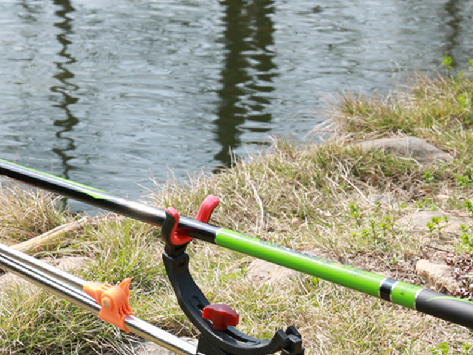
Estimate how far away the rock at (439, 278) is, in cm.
345.5
